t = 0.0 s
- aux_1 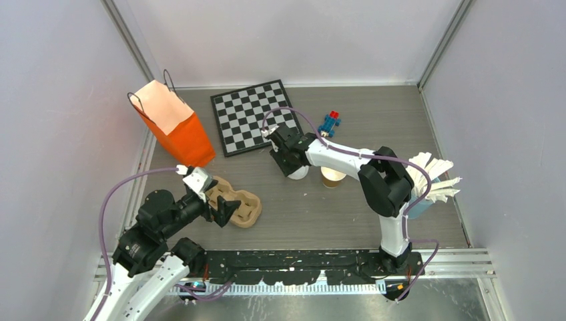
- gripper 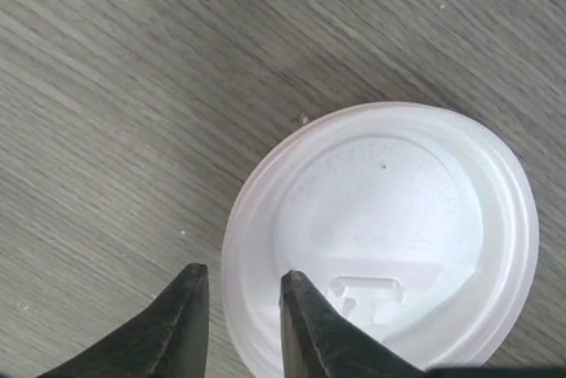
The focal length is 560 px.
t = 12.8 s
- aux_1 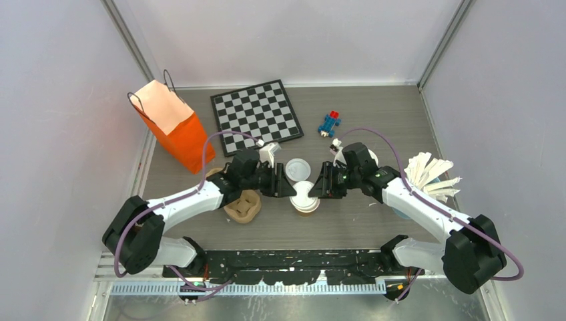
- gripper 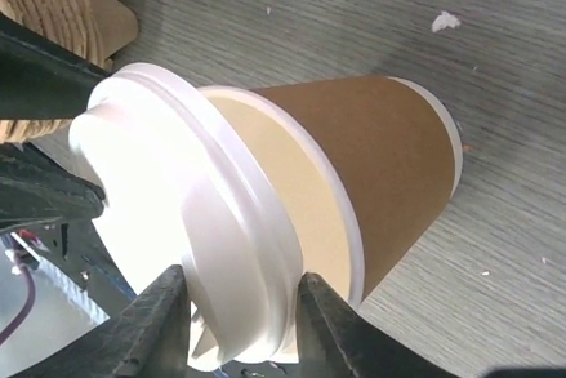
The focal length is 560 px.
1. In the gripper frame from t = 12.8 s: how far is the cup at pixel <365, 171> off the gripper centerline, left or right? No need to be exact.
34 mm right
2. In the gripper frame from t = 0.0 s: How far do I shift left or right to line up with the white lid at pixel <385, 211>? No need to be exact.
43 mm right
